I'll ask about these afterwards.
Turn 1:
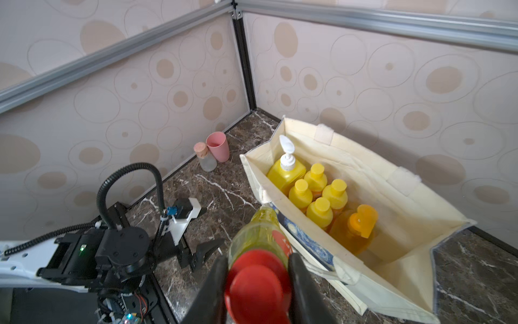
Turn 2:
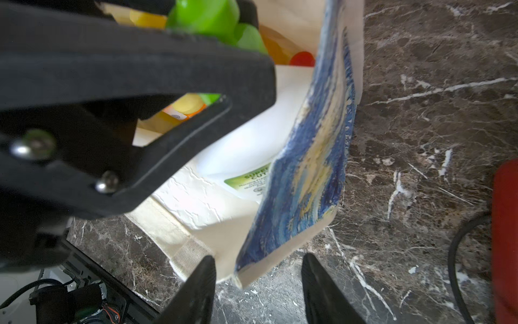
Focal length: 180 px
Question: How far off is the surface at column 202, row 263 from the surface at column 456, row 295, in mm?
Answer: 341

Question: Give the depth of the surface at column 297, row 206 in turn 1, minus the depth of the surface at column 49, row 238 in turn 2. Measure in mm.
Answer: 340

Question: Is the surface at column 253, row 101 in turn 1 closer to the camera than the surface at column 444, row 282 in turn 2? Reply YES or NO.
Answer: NO

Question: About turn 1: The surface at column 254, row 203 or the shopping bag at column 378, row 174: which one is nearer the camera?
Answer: shopping bag at column 378, row 174

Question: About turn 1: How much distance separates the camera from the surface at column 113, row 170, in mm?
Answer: 647

